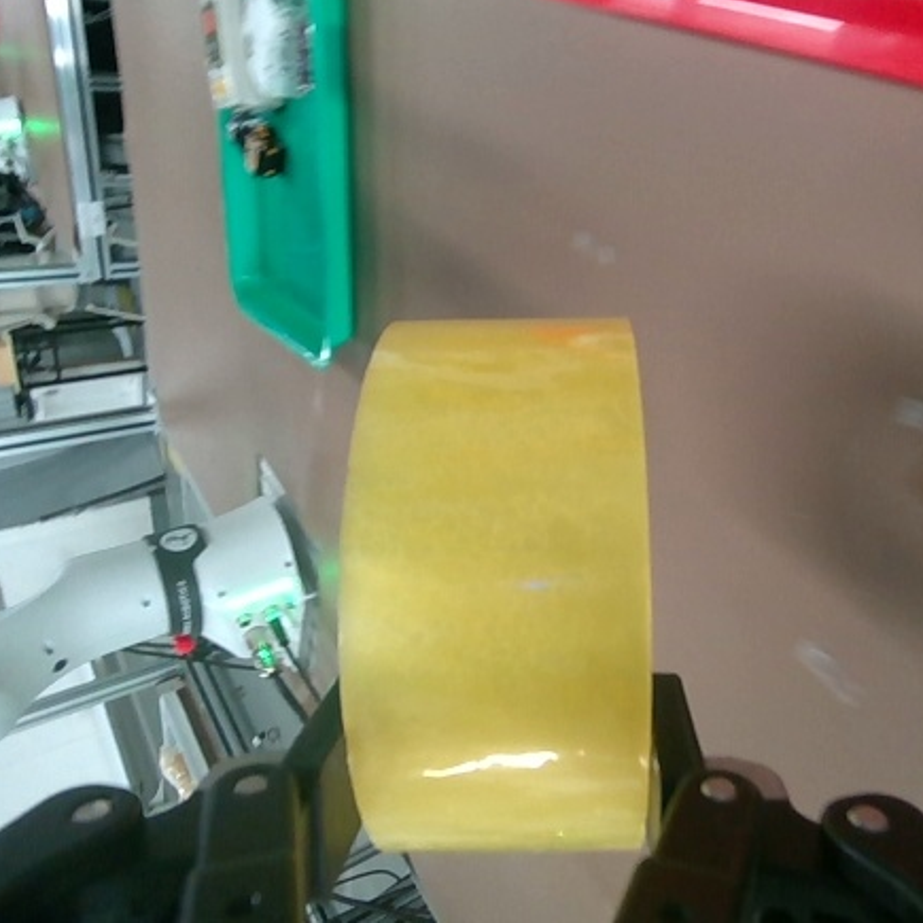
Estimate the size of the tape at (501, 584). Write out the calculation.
True size ≈ 9.4 cm
Opposite edges: (484, 320), (504, 850)
Size in pixels = sqrt((504 - 484)^2 + (850 - 320)^2) = 530 px
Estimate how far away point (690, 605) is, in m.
0.440
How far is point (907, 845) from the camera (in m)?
0.101
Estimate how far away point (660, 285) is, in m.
0.413
